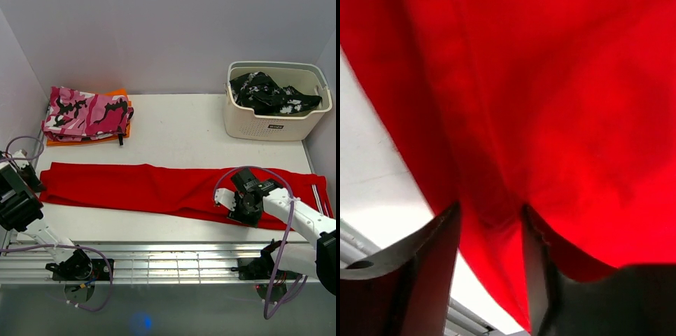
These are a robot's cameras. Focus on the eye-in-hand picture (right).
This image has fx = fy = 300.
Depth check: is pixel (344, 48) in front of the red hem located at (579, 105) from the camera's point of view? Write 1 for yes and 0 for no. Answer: 1
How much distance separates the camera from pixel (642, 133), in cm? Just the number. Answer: 12.8
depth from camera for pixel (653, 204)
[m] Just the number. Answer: 0.159
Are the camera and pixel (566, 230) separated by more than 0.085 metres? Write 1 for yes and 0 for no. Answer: 1
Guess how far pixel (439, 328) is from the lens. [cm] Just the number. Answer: 10.9
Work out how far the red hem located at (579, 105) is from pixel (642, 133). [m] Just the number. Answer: 0.034
